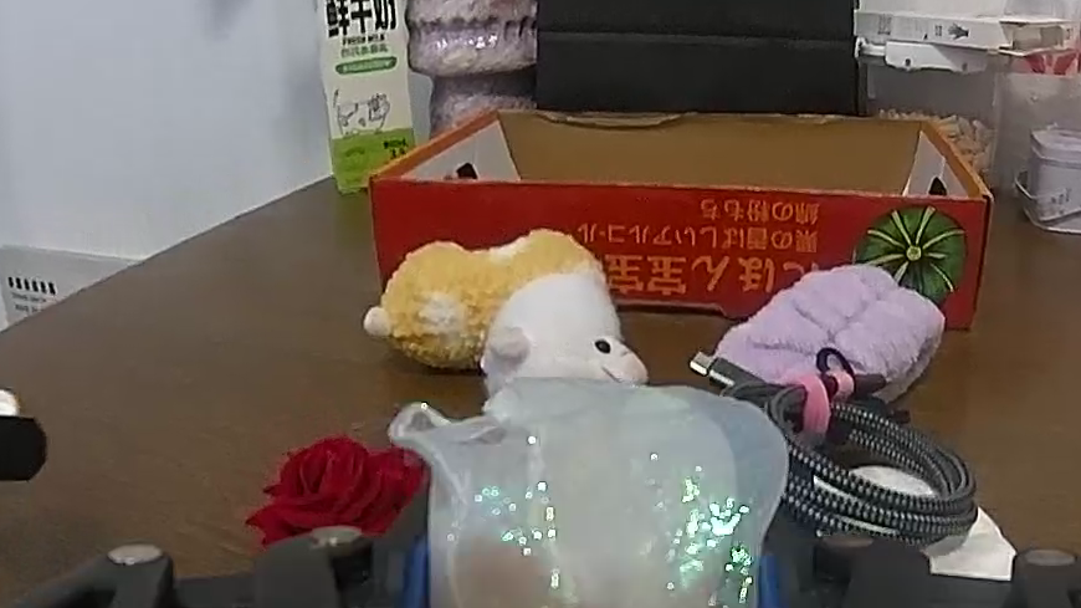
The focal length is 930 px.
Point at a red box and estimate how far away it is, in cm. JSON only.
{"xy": [697, 209], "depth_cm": 45.7}
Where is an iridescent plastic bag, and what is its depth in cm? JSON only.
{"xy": [600, 519], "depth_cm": 11.1}
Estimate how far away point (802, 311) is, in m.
0.367
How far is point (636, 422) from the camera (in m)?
0.122
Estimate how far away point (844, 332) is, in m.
0.362
